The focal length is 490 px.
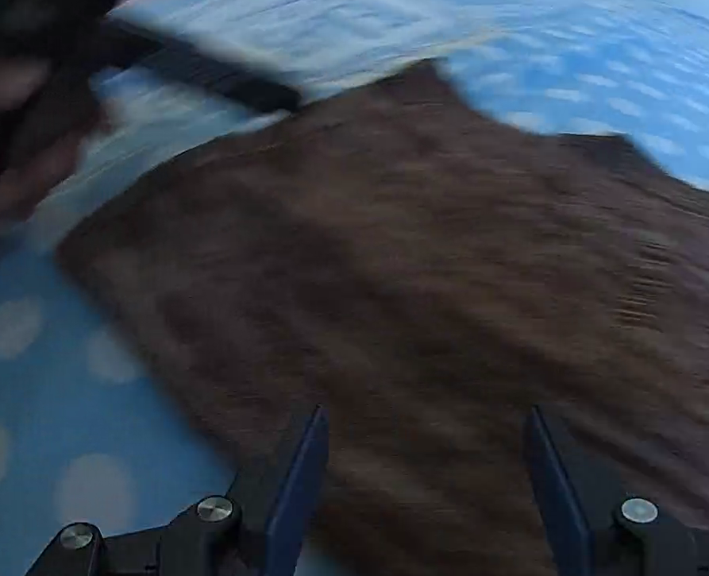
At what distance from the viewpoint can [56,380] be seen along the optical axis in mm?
158

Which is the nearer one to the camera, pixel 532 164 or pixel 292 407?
pixel 292 407

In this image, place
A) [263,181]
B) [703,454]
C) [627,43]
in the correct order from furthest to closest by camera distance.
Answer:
1. [627,43]
2. [263,181]
3. [703,454]

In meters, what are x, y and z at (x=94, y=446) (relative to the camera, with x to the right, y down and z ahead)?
(-0.090, 0.053, 0.143)

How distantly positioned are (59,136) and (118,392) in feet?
0.375

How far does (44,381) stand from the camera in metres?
0.157

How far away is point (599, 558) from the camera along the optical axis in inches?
2.38

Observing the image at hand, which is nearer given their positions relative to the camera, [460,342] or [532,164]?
[460,342]

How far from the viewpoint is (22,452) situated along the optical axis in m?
0.137

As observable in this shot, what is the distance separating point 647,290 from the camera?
18.5cm

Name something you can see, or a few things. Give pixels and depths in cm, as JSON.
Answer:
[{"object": "sweater", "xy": [495, 299], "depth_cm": 18.3}]

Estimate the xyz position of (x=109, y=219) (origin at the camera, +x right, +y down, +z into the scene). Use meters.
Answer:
(-0.116, -0.032, 0.209)

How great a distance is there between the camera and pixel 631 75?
0.405 m

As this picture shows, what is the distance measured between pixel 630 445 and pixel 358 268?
12.3 centimetres

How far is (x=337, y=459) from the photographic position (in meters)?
0.140

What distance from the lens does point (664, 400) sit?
148 millimetres

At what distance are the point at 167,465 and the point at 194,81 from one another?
140 millimetres

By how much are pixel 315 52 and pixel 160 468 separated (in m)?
0.337
